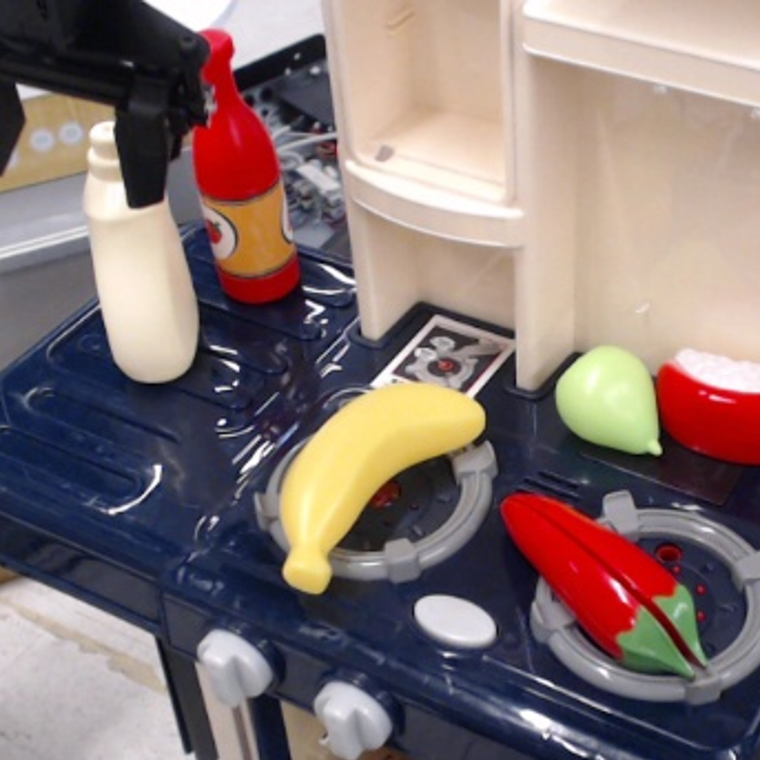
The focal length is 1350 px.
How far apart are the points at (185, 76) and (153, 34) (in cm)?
1.5
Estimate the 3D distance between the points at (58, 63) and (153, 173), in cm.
4.3
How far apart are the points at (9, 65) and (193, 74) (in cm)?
6.2
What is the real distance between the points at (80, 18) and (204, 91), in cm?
4.2
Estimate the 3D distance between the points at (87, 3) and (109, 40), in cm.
1.2
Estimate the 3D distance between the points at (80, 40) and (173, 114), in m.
0.04
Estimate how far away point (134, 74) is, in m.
0.42
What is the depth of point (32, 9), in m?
0.39
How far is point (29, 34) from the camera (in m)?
0.40
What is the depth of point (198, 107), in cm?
42.3
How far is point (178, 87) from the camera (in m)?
0.42
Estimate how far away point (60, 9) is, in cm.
38.8
